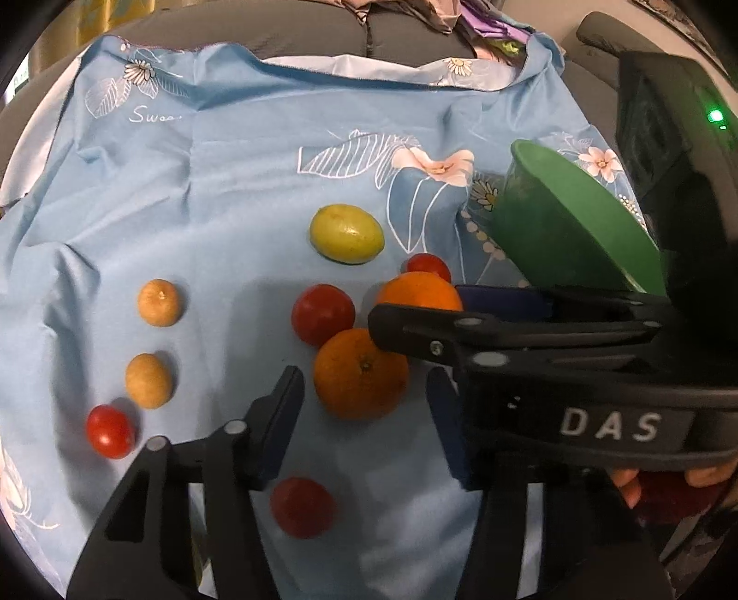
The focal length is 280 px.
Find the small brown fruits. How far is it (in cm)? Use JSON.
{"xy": [158, 302], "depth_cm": 11.9}
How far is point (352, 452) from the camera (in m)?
0.121
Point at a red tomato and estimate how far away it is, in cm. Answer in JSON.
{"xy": [323, 315], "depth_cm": 13.2}
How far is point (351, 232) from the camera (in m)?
0.161
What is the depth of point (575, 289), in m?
0.119
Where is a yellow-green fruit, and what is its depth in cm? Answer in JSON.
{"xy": [347, 234], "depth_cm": 16.1}
